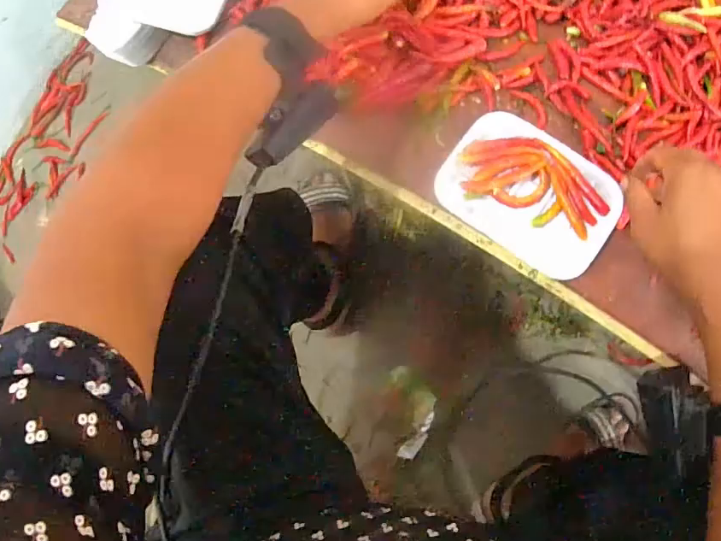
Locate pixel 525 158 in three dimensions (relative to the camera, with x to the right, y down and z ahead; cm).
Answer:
(12.5, -9.0, 38.8)

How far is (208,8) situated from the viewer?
1.570 ft

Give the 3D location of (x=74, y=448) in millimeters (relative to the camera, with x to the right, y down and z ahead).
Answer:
(-101, 57, 155)

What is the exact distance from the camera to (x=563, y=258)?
1.264 ft

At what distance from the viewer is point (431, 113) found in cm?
42.5

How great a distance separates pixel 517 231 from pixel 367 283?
32.6cm

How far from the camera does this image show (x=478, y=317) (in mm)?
663

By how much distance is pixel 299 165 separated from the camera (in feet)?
2.48

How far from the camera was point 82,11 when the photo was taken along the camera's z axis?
578mm

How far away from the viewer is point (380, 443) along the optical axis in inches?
26.10

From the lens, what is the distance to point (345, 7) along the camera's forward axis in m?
0.32

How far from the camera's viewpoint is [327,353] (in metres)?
0.70

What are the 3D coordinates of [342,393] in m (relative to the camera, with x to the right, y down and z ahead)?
(-0.026, 0.162, 0.685)
